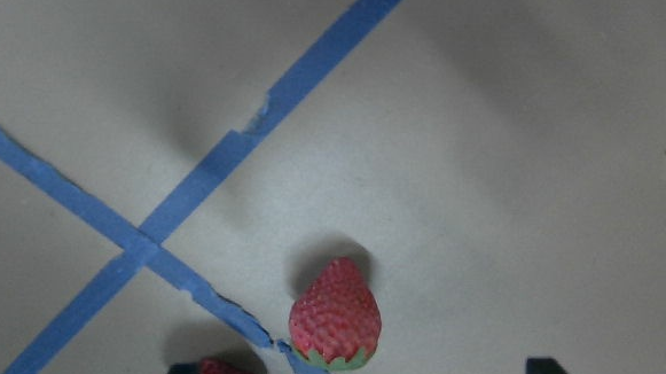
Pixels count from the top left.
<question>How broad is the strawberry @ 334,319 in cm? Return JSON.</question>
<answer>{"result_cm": 2.9}</answer>
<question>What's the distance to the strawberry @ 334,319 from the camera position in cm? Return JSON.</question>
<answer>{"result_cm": 17.1}</answer>
